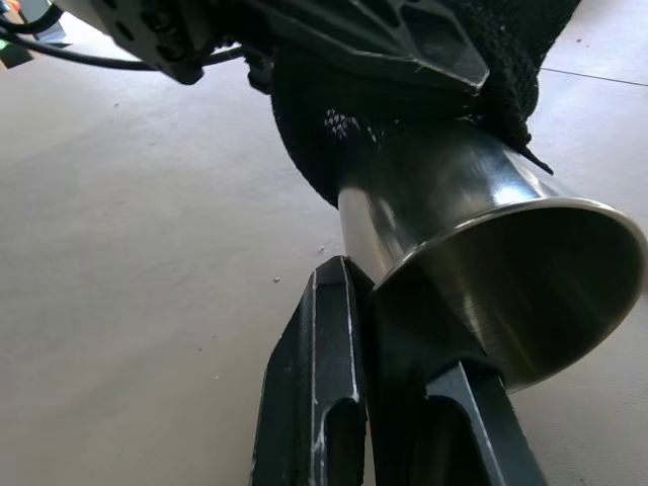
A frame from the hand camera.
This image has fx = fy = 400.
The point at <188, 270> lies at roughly 6.3 inches from the camera.
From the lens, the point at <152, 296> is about 6.0 inches away.
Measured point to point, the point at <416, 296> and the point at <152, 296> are 4.6 inches apart.
